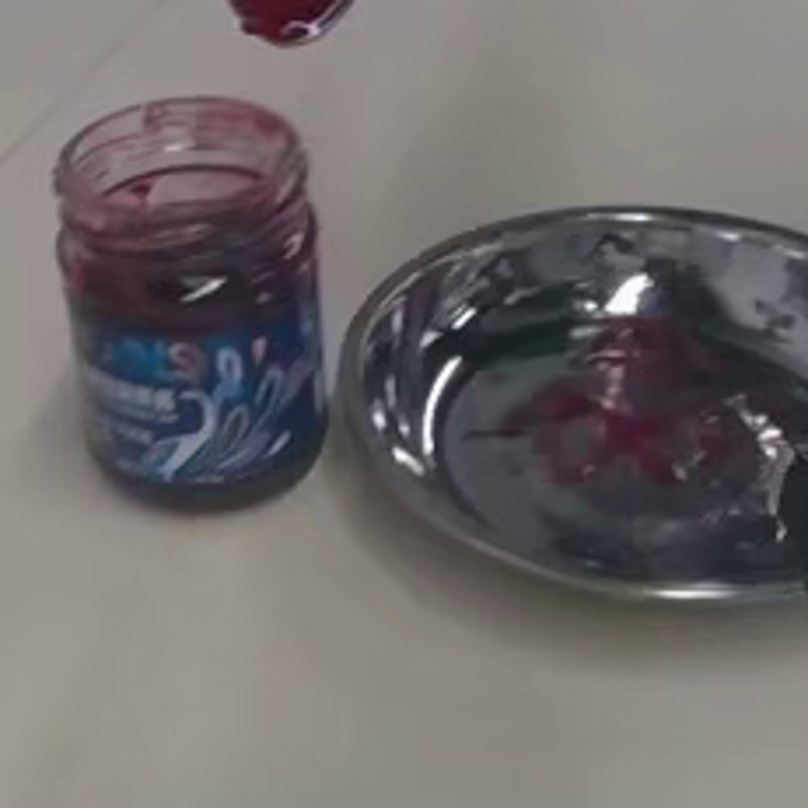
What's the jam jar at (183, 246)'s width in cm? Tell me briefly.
My estimate is 5.4 centimetres.
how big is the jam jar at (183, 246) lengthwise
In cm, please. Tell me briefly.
9.1 centimetres, roughly.
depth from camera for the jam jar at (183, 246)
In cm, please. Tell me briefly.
Approximately 28.0 centimetres.
